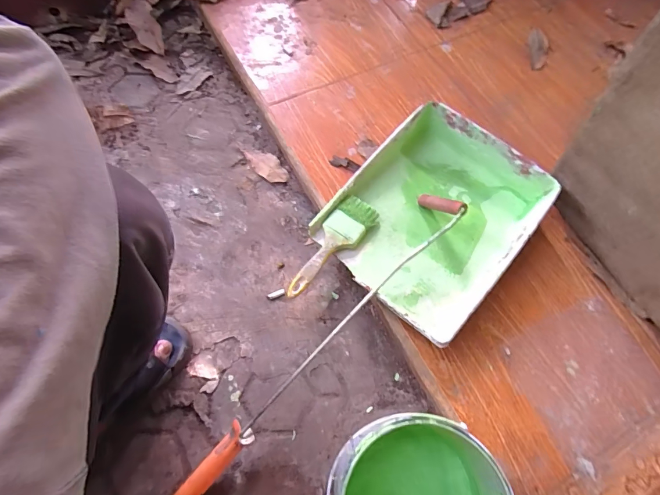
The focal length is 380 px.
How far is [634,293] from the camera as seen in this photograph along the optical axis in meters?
0.614

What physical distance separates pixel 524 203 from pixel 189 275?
2.037 ft

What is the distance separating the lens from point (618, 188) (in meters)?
0.585

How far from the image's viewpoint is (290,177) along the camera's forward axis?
2.421 feet

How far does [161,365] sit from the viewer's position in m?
0.560

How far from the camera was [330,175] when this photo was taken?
28.18 inches

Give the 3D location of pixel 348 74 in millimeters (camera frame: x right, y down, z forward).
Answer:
(40, -377, 825)

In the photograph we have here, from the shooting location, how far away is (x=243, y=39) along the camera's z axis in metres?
0.846

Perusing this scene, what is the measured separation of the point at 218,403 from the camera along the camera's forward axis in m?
0.571

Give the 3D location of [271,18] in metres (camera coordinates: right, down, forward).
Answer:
(-0.138, -0.535, 0.884)

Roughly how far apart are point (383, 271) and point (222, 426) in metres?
0.337

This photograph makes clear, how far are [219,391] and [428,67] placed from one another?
78.5 centimetres

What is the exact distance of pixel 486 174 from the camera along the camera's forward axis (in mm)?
714

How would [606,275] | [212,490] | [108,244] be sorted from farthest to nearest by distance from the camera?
[606,275], [212,490], [108,244]

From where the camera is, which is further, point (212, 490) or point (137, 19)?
point (137, 19)

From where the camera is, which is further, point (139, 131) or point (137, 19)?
point (137, 19)

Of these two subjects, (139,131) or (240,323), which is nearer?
(240,323)

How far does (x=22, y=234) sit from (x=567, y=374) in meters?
0.693

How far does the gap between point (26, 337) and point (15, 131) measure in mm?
108

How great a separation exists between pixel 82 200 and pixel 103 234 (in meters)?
0.024

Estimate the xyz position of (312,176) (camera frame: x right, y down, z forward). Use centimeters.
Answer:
(-3.2, -13.4, 71.5)

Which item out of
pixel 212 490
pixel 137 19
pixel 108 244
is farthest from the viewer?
pixel 137 19

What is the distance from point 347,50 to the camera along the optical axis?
0.849 m
